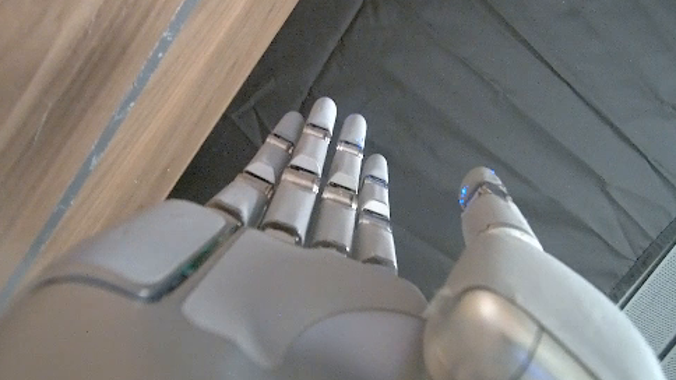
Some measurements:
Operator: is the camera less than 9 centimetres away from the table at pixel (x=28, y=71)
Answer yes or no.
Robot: No.
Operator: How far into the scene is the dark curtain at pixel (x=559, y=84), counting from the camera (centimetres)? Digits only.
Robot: 54
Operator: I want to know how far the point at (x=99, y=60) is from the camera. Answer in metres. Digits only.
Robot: 0.21
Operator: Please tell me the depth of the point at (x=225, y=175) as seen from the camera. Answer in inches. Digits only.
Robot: 22
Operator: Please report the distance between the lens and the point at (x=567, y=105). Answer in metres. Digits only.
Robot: 0.55
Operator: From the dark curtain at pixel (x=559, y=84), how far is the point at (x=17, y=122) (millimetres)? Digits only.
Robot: 706
